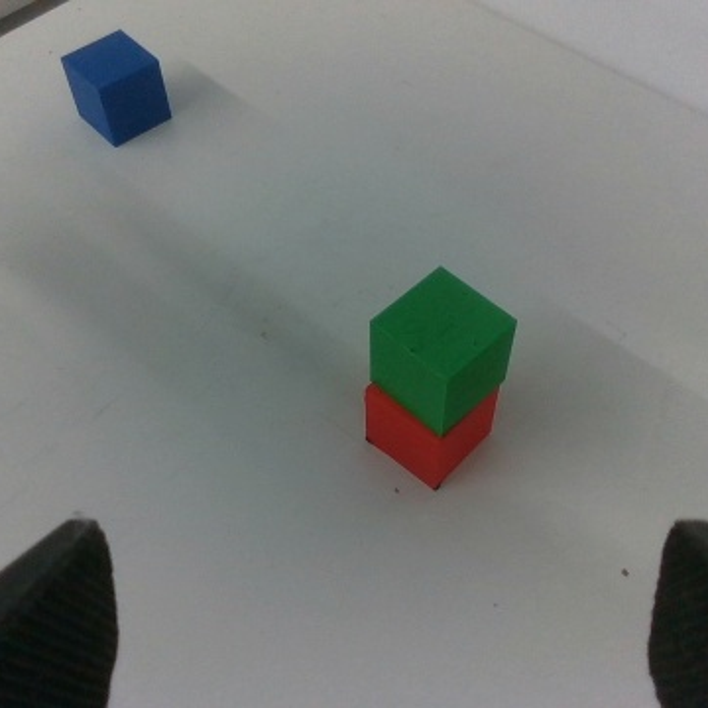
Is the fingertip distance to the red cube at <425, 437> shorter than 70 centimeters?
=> Yes.
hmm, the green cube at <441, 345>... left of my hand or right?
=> Right.
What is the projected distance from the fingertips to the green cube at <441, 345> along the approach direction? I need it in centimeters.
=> 28.4 centimeters.
